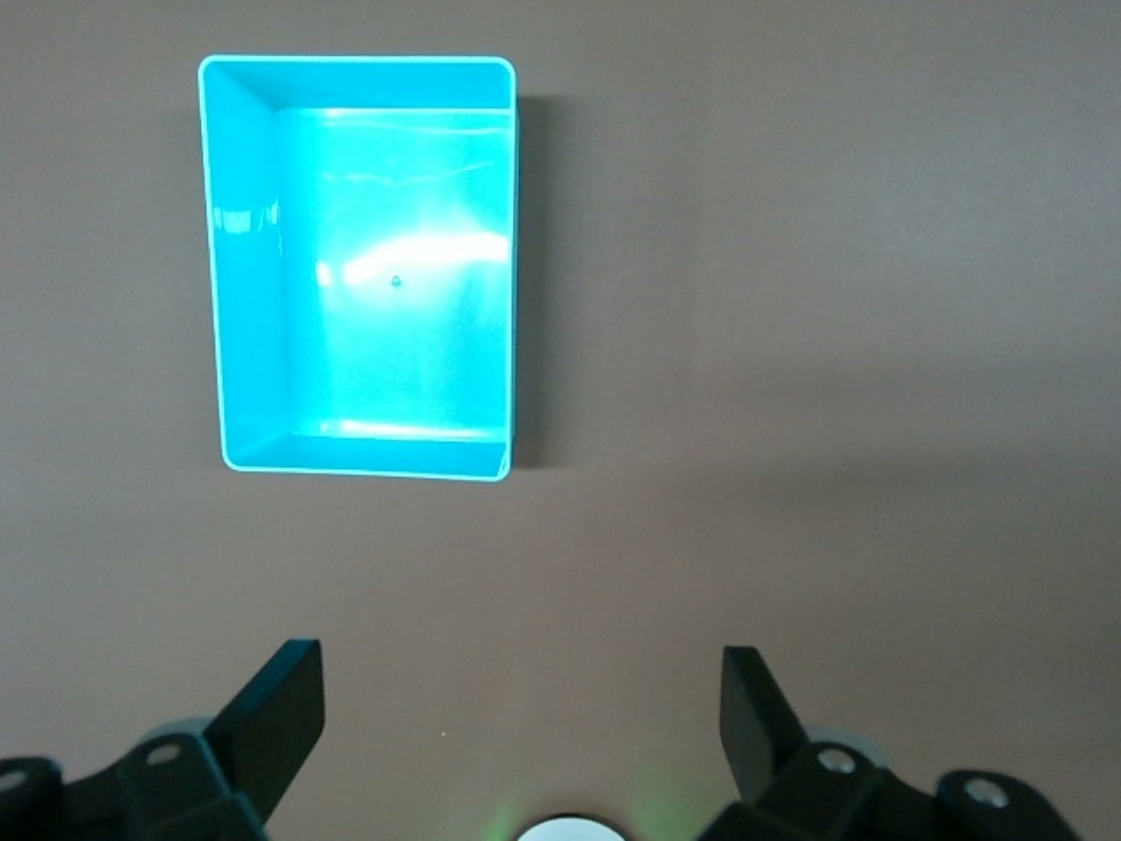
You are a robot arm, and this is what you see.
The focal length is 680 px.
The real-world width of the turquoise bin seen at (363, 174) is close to 25.2cm.
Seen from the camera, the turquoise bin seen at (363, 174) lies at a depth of 61.2cm.
